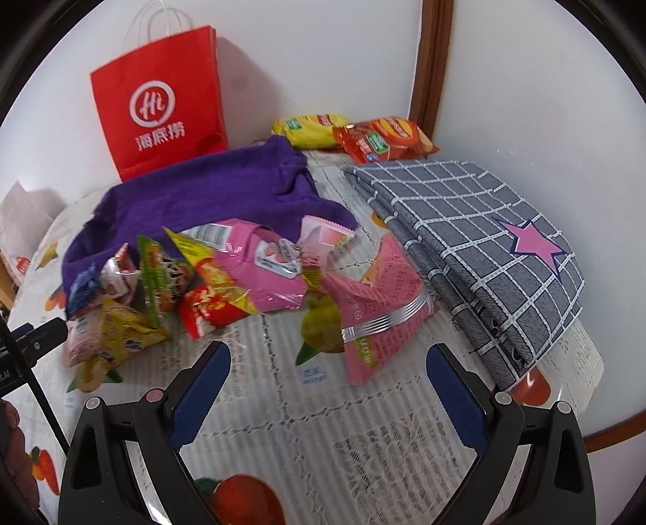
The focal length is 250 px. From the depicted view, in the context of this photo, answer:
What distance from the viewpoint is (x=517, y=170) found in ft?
1.133

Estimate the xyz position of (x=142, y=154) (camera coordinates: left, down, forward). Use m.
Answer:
(0.335, -0.218, 0.317)

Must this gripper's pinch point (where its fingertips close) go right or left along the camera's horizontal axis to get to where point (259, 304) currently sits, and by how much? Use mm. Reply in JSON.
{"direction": "left", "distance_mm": 48}

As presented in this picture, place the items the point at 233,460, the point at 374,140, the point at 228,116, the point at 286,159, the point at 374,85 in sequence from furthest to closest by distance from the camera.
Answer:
the point at 374,85
the point at 228,116
the point at 374,140
the point at 286,159
the point at 233,460

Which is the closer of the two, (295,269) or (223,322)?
(295,269)

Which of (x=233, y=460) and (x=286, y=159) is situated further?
(x=286, y=159)

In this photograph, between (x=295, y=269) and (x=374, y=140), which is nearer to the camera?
(x=295, y=269)

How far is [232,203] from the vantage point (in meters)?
0.301

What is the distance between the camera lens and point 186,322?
17.4 centimetres

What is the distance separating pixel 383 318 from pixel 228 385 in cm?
11.9

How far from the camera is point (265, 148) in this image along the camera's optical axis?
0.365 meters

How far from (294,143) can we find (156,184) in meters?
0.258

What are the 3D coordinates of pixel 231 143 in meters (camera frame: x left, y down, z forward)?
(0.217, -0.296, 0.474)

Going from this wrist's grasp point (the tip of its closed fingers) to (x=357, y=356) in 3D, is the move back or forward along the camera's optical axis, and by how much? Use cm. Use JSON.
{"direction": "forward", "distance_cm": 3.1}

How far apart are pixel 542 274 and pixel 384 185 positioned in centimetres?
21.2

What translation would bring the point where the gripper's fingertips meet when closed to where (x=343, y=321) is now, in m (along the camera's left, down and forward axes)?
(-0.010, -0.005, 0.040)

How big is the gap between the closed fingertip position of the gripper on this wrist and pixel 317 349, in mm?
55

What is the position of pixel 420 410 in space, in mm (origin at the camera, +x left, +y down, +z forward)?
(-66, 96, 150)

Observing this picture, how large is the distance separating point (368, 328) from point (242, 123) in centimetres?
51.4

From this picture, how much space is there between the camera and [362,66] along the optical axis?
41.7 cm

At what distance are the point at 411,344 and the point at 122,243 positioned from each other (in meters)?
0.366

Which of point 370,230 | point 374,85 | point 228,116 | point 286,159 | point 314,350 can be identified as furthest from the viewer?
point 374,85

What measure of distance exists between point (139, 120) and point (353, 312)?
0.453 meters

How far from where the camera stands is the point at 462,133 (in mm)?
447

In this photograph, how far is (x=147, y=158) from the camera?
328mm

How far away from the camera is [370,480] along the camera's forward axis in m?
0.118

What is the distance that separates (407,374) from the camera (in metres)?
0.167
